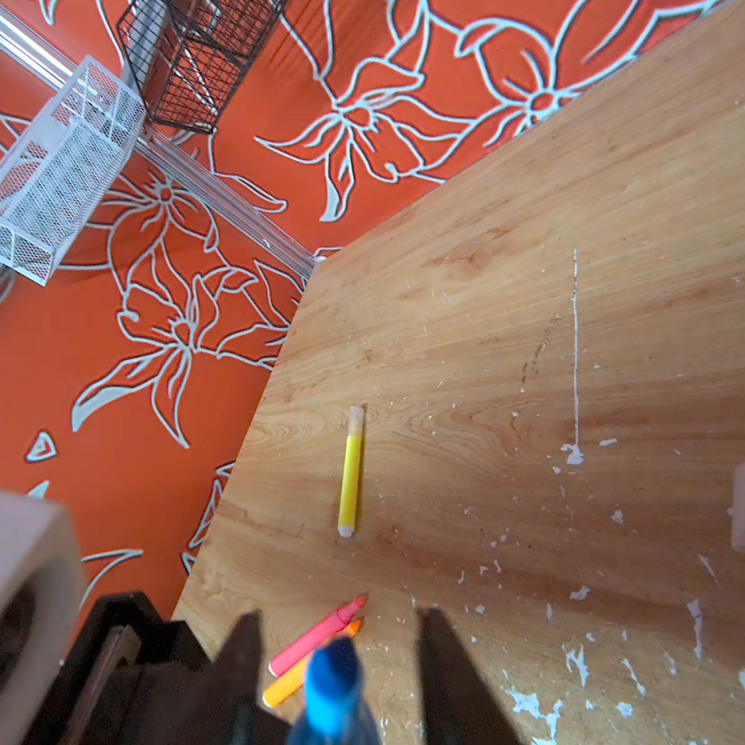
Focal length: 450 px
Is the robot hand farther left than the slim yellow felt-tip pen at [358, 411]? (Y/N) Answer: Y
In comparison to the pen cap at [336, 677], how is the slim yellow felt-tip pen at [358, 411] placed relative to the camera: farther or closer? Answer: farther
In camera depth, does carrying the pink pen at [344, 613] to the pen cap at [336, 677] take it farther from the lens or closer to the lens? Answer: closer
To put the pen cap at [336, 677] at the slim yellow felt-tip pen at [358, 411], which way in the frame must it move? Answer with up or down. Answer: up
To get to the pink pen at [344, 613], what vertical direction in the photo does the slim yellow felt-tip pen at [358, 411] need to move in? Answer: down
